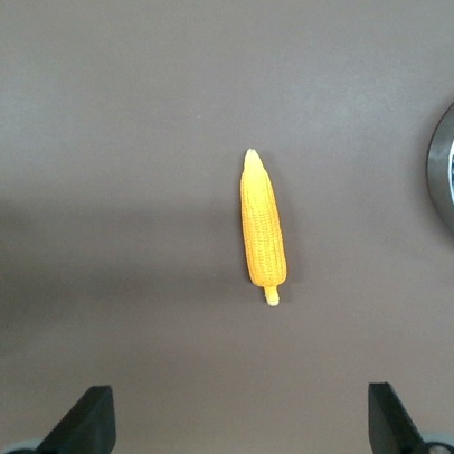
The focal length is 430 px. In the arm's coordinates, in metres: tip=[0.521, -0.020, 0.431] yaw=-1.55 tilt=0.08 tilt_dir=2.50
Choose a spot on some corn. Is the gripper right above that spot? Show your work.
Corn: pixel (262, 236)
Spot straight below the gripper: (274, 224)
Offset right in the picture ~ -0.015 m
Offset up in the picture ~ -0.015 m
Picture right, in the arm's axes = (cos(yaw), sin(yaw)) = (cos(-1.55), sin(-1.55)) = (0.021, -1.000)
Picture up, in the arm's axes = (-sin(yaw), cos(yaw)) = (1.000, 0.021)
Move = offset right * picture right + offset up * picture up = -0.015 * (0.021, -1.000) + (-0.015) * (1.000, 0.021) = (-0.015, 0.015) m
Target = tip + move = (0.521, -0.020) + (-0.015, 0.015) = (0.506, -0.005) m
Length of the move = sqrt((-0.015)**2 + 0.015**2) = 0.021 m
Lined up (within 0.02 m)? 0.021 >= 0.02, so no
